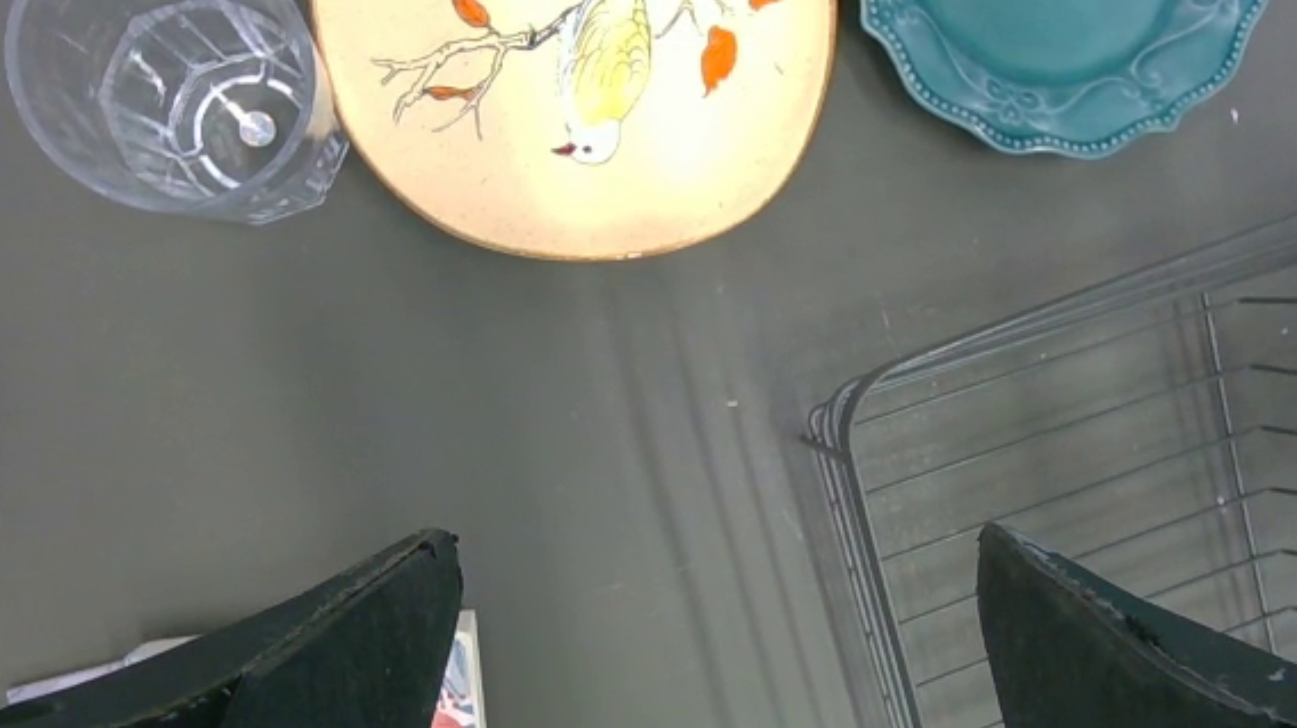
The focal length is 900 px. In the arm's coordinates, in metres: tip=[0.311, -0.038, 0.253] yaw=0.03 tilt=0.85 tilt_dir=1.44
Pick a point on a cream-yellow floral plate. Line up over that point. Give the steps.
Cream-yellow floral plate: at (576, 69)
Where the gripper would land: (623, 464)
Error right in the image: about -0.018 m
Error up in the image: about 0.160 m
Image right, in the arm's axes = (cos(yaw), sin(yaw)) = (cos(0.03), sin(0.03)) = (1.000, 0.030)
Image up, in the arm's axes = (-sin(yaw), cos(yaw)) = (-0.030, 1.000)
Move = error right * image right + error up * image up = -0.018 * (1.000, 0.030) + 0.160 * (-0.030, 1.000) = (-0.023, 0.159) m
Goal = tip + move = (0.311, -0.038) + (-0.023, 0.159) = (0.288, 0.121) m
Length of the move = sqrt((-0.023)^2 + 0.159^2) = 0.161 m
Lined up to begin with (within 0.02 m)? 0.161 >= 0.02, so no
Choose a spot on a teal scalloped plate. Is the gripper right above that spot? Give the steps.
Teal scalloped plate: at (1049, 17)
Where the gripper would land: (623, 464)
Error right in the image: about 0.188 m
Error up in the image: about 0.195 m
Image right, in the arm's axes = (cos(yaw), sin(yaw)) = (cos(0.03), sin(0.03)) = (1.000, 0.030)
Image up, in the arm's axes = (-sin(yaw), cos(yaw)) = (-0.030, 1.000)
Move = error right * image right + error up * image up = 0.188 * (1.000, 0.030) + 0.195 * (-0.030, 1.000) = (0.182, 0.201) m
Goal = tip + move = (0.311, -0.038) + (0.182, 0.201) = (0.493, 0.163) m
Length of the move = sqrt(0.182^2 + 0.201^2) = 0.271 m
Lined up (within 0.02 m)? 0.271 >= 0.02, so no
